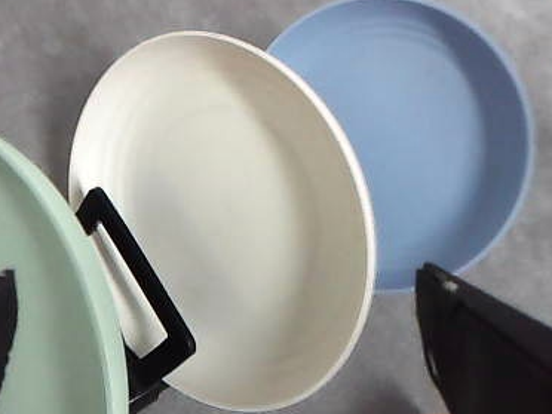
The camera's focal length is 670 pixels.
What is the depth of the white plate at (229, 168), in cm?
33.8
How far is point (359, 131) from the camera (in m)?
0.472
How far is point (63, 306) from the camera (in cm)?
25.4
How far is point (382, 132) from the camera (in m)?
0.465
